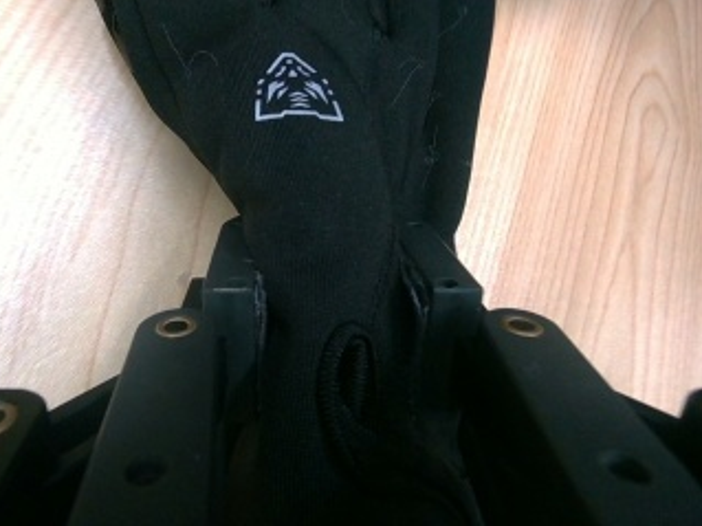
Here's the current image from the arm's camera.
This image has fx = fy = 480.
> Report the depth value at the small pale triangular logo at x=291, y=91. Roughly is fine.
9 centimetres
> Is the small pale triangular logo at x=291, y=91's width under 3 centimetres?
yes
